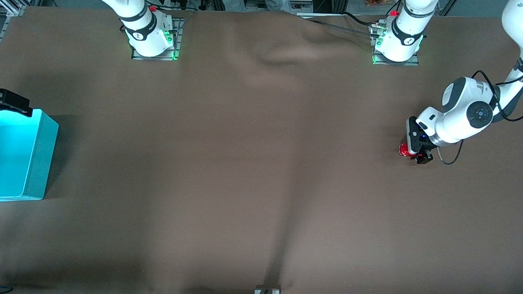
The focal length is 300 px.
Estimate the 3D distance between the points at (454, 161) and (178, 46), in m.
1.205
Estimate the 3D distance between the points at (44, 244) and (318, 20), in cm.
135.3
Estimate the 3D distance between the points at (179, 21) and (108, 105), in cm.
47.3
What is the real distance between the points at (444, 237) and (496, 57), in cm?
82.0
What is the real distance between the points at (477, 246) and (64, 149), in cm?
152.7
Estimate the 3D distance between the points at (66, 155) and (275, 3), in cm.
138.1
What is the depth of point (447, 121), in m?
0.829
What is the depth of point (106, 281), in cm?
97.1
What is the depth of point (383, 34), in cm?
123.6
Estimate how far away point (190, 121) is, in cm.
116.2
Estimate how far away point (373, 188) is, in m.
1.074
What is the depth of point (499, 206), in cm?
105.4
